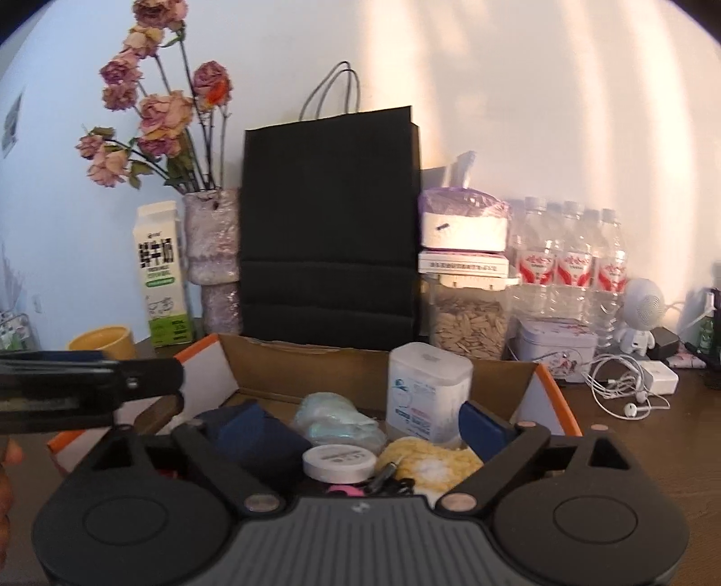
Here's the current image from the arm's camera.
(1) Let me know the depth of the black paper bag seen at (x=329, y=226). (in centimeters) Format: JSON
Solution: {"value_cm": 42.1}
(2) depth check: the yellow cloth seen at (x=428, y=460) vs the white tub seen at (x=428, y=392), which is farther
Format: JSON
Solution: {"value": "white tub"}
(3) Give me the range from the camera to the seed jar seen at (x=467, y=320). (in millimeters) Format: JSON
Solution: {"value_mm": 403}
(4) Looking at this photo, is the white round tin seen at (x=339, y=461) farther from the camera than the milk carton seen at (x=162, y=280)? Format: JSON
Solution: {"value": false}
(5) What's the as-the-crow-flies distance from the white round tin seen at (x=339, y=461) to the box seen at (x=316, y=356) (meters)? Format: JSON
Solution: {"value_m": 0.158}
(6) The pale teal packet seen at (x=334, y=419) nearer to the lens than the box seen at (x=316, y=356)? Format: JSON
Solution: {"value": true}
